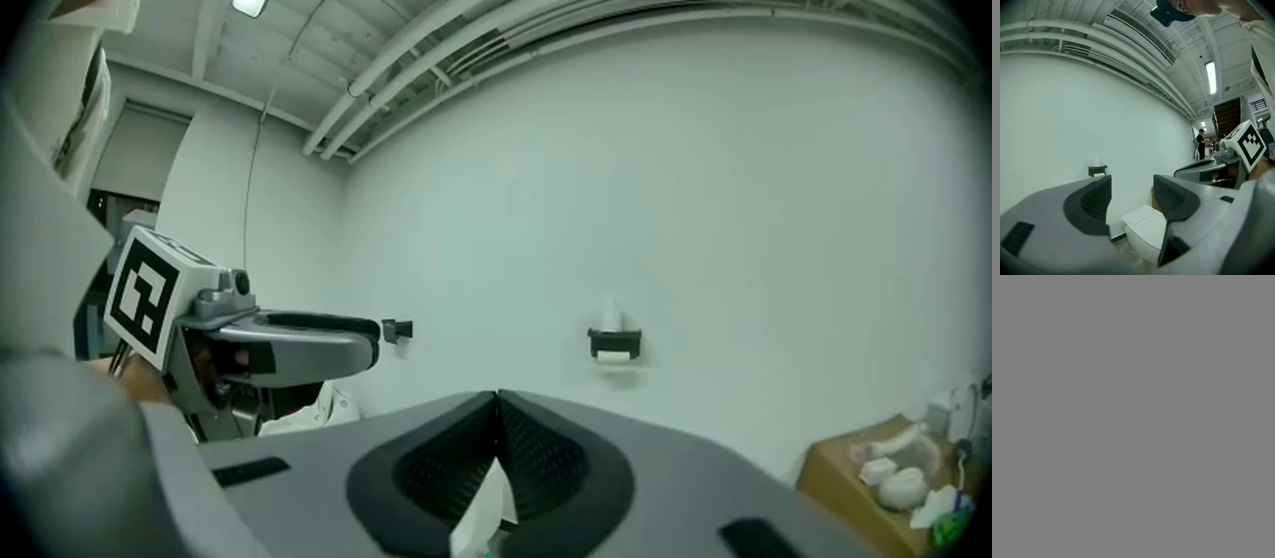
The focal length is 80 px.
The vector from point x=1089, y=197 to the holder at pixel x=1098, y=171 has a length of 70.7 cm.
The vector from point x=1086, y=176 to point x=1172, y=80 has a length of 256.1 cm.
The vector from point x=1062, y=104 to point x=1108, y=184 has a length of 94.7 cm.
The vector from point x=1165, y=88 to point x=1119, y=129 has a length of 137.4 cm.
